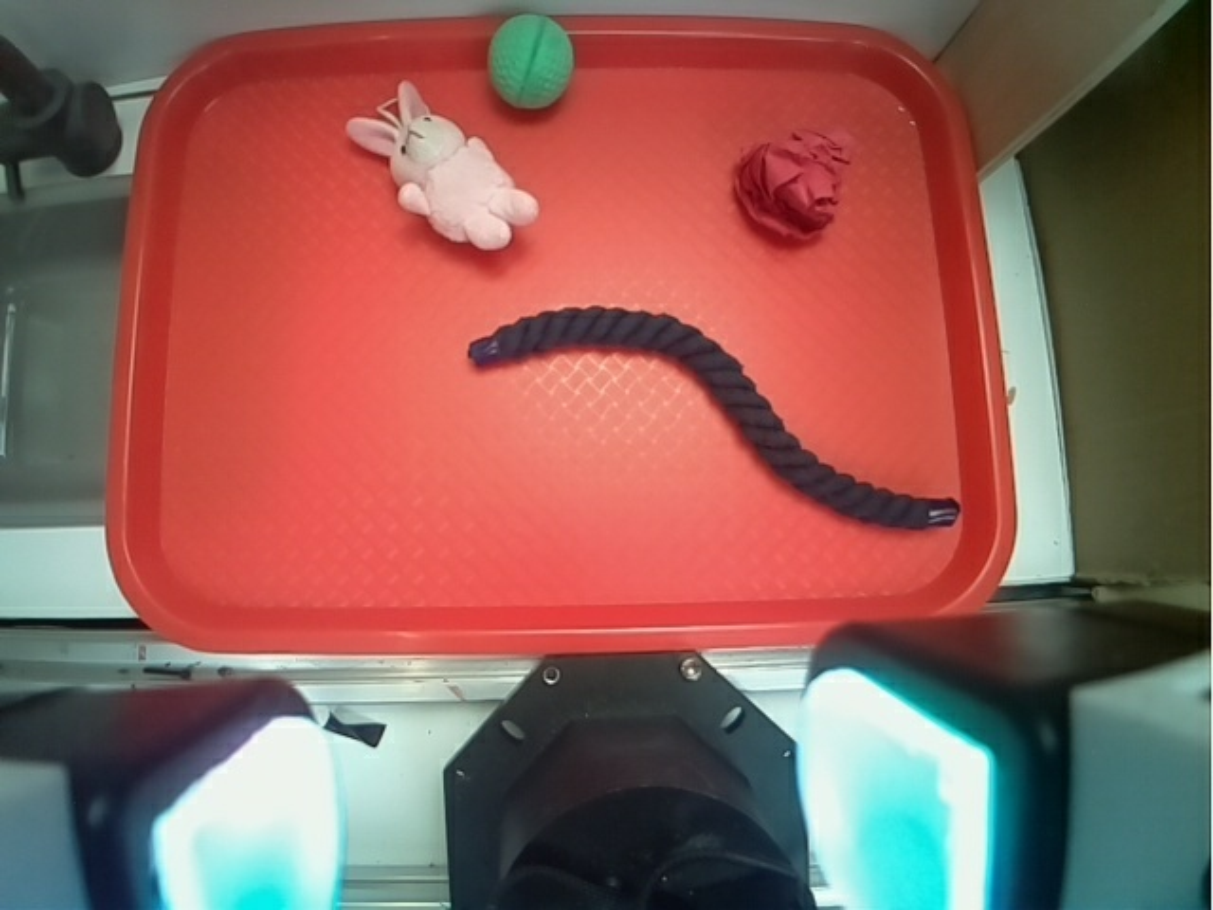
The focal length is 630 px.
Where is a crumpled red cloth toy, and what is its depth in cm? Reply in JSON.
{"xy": [795, 184], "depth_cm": 26.0}
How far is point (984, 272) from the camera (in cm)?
28.4
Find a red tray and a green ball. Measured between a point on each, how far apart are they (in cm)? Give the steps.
Red tray: at (285, 491), depth ≈ 28.2 cm
Green ball: at (531, 59), depth ≈ 27.2 cm
Gap across the image ≈ 22.4 cm
Depth gap = 28.2 - 27.2 = 1.0 cm
Straight-line distance = sqrt(gap across the image^2 + depth gap^2) = sqrt(22.4^2 + 1.0^2) = 22.4 cm
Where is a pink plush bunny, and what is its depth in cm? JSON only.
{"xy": [452, 177], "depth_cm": 26.4}
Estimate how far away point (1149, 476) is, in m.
0.248
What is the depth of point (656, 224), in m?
0.296
